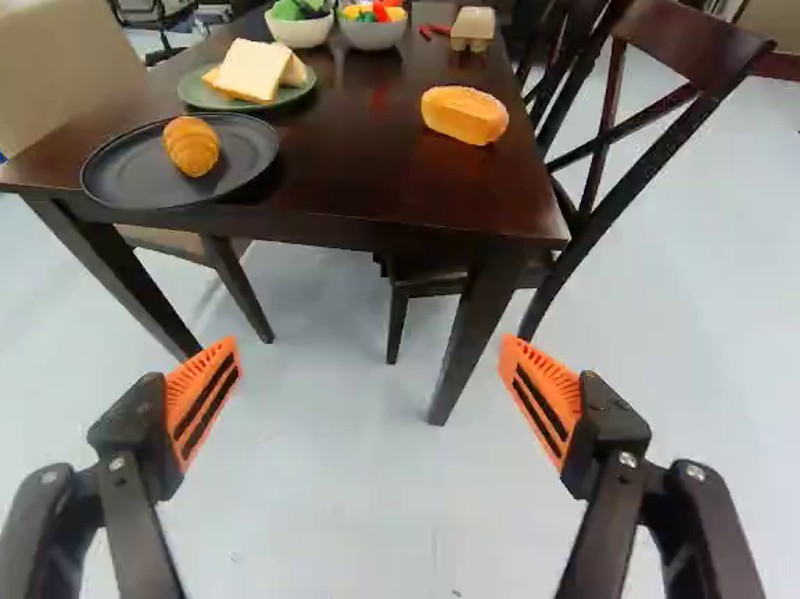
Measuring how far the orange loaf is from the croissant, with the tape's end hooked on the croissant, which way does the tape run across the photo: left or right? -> right
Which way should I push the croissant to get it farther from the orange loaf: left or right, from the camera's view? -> left
